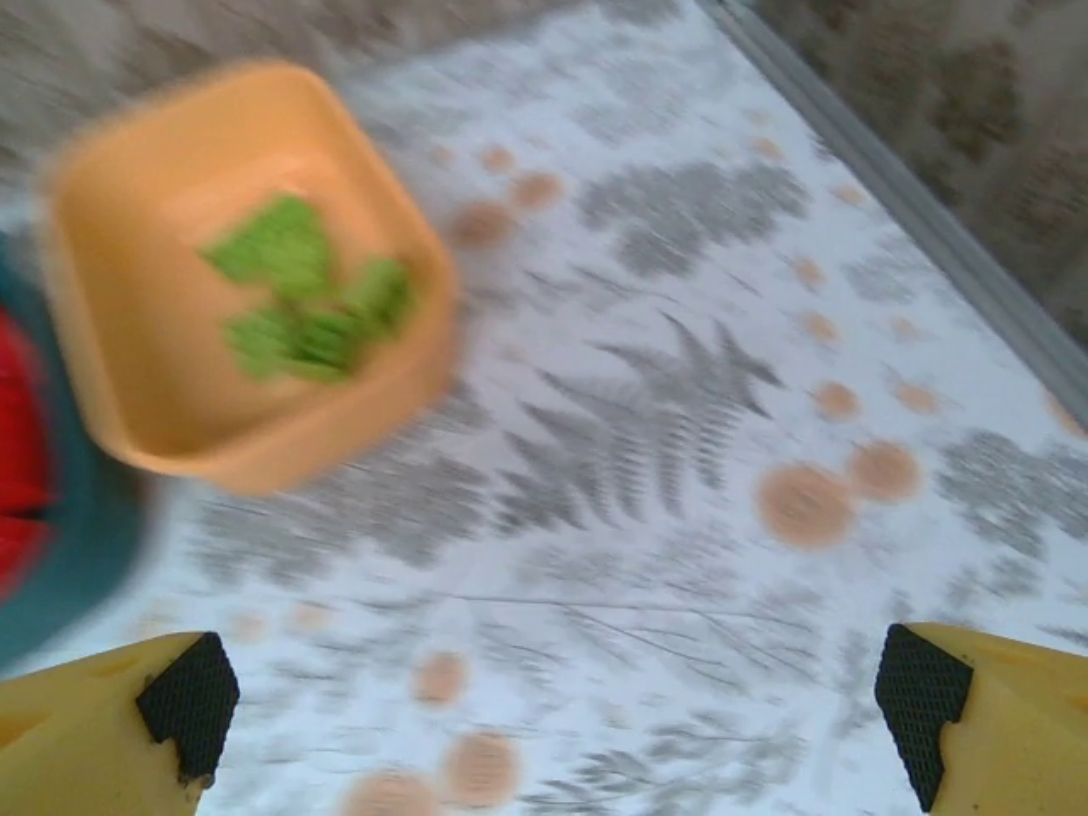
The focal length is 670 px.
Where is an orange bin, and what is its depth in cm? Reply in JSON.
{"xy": [164, 177], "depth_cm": 39.7}
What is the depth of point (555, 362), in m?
0.345
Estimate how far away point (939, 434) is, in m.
0.306
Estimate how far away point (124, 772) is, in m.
0.072
